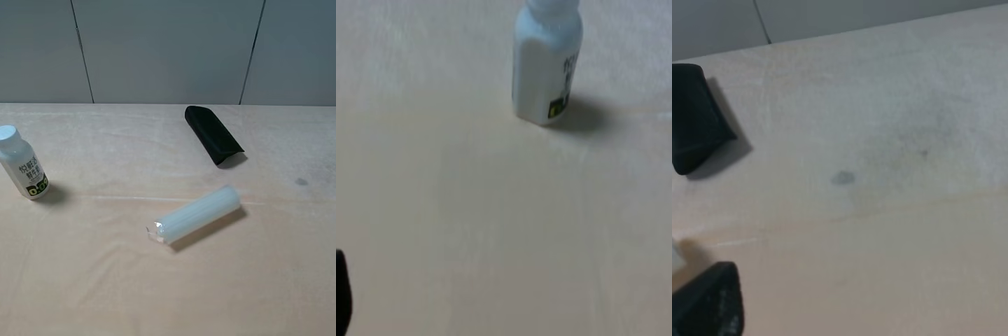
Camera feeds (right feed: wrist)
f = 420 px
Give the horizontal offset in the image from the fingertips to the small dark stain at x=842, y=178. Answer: For the small dark stain at x=842, y=178: 4.9 centimeters left.
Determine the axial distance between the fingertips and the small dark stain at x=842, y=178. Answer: The small dark stain at x=842, y=178: 32.9 centimeters.
